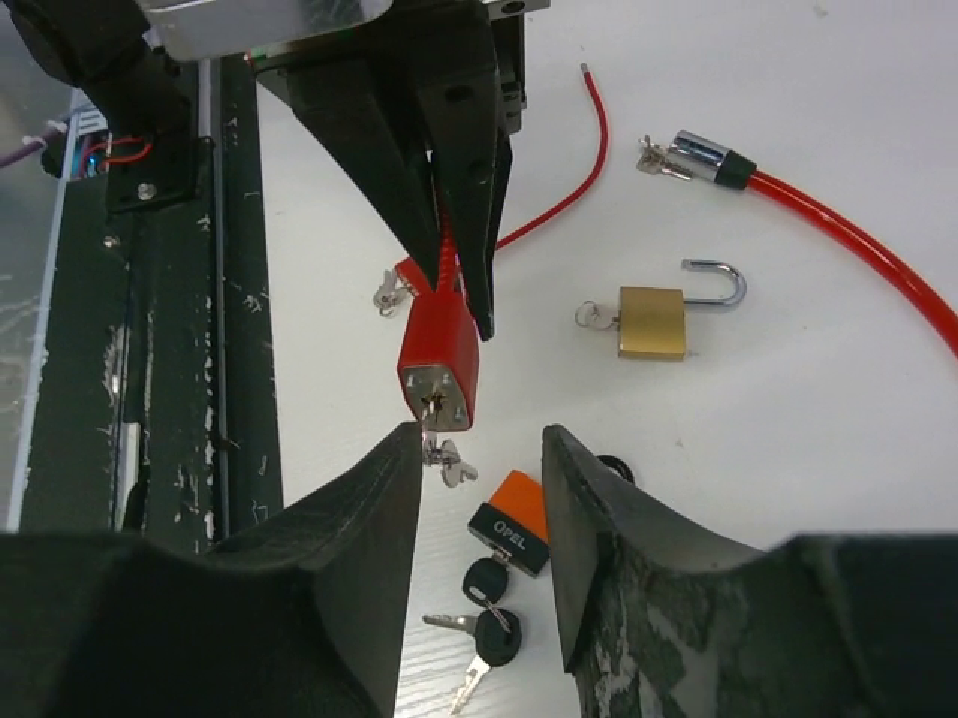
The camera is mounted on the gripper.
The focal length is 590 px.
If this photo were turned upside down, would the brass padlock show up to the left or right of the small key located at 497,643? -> left
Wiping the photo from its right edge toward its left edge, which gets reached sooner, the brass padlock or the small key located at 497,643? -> the brass padlock
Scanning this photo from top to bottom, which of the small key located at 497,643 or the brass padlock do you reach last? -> the small key
